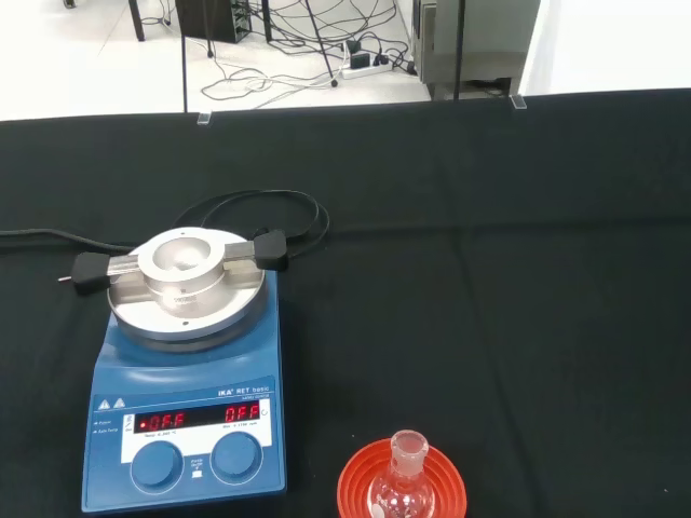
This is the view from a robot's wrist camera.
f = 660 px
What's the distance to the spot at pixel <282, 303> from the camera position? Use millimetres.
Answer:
708 millimetres
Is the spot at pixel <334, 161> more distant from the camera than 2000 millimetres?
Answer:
nope
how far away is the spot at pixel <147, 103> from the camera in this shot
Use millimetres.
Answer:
2449 millimetres
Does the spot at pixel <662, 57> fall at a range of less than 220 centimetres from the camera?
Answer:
yep
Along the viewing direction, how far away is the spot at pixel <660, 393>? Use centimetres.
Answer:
61.0 centimetres
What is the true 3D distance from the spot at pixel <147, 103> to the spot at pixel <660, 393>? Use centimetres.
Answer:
222.1 centimetres
